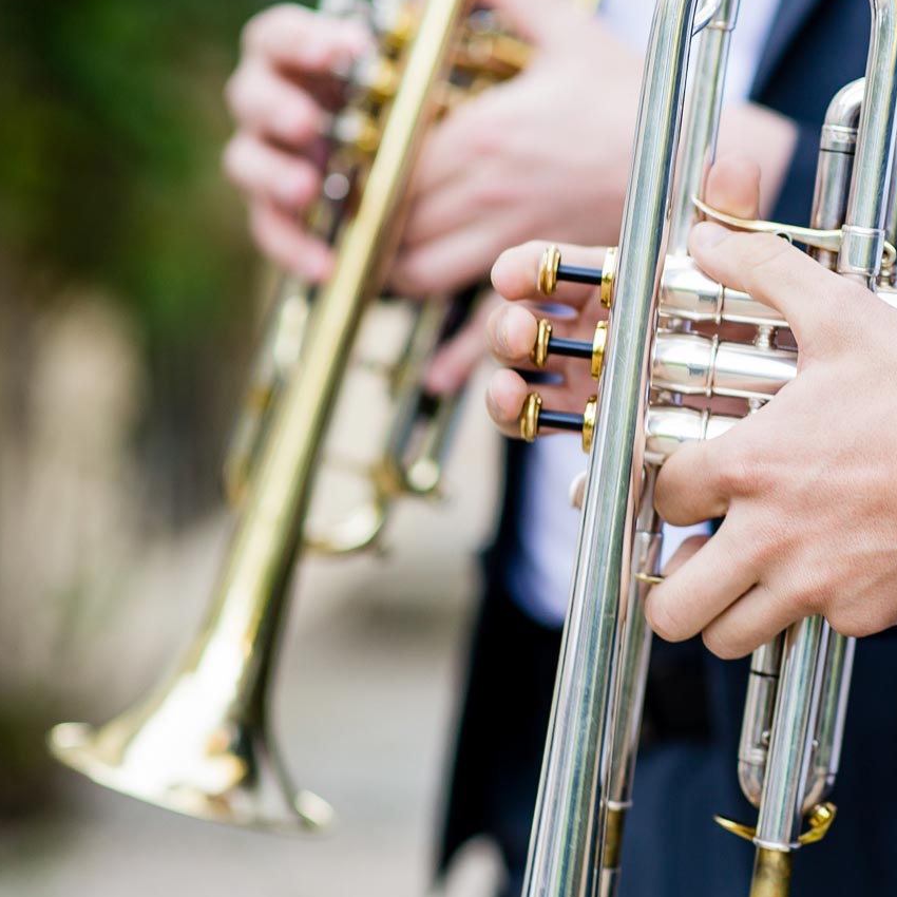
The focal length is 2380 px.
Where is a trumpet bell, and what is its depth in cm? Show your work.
Location: (193, 760)
Edges: (52, 729), (328, 806)
Apparent size = √((328 - 52)² + (806 - 729)²) = 287 px
Real size ≈ 13.3 cm
Depth = focal length × real size / apparent size = 2380 × 13.3 / 287 = 110.3 cm
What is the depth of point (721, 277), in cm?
73.0
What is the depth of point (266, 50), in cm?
117.3
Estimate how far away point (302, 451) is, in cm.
114.3
